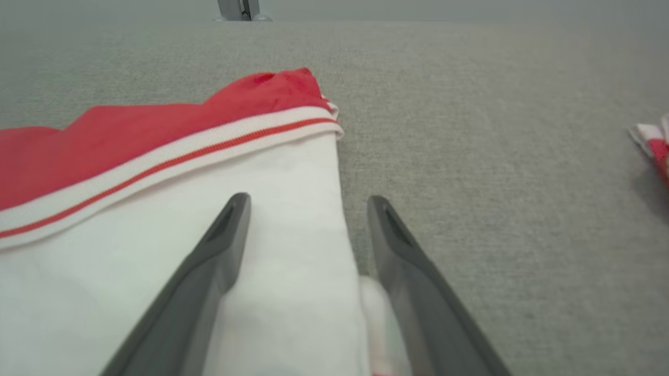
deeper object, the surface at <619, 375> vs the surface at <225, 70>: The surface at <225, 70>.
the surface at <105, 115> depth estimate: 138mm.
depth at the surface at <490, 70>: 204mm.
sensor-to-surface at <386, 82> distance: 188mm.
